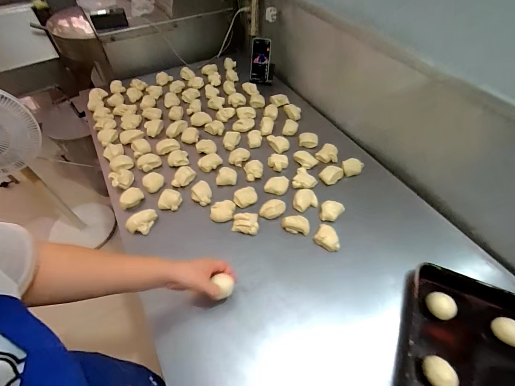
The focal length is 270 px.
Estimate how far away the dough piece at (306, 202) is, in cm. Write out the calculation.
Endpoints: (292, 202), (318, 202)
Real size ≈ 7.3 cm
Apparent size = 318 - 292 = 26 px
Distance = focal length * real size / apparent size = 270 * 7.3 / 26 = 75.8 cm
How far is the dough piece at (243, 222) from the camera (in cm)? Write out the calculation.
Endpoints: (232, 226), (259, 226)
Real size ≈ 7.2 cm
Apparent size = 259 - 232 = 27 px
Distance = focal length * real size / apparent size = 270 * 7.2 / 27 = 72.0 cm
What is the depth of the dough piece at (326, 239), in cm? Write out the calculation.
Endpoints: (315, 232), (340, 247)
Real size ≈ 7.2 cm
Apparent size = sqrt((340 - 315)^2 + (247 - 232)^2) = 29 px
Distance = focal length * real size / apparent size = 270 * 7.2 / 29 = 67.0 cm
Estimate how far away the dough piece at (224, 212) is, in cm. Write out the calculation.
Endpoints: (210, 209), (235, 209)
Real size ≈ 7.0 cm
Apparent size = 235 - 210 = 25 px
Distance = focal length * real size / apparent size = 270 * 7.0 / 25 = 75.6 cm
